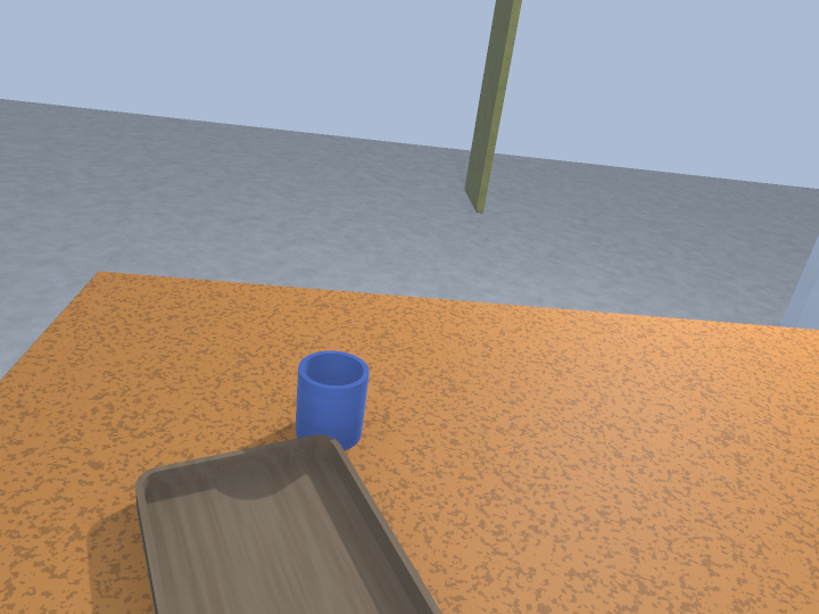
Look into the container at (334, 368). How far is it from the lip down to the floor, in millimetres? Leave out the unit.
52
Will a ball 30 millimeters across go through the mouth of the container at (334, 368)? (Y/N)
Y.
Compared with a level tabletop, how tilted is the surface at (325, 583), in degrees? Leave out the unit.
0
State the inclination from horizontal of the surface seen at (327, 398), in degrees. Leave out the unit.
90
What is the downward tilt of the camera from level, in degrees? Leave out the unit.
26
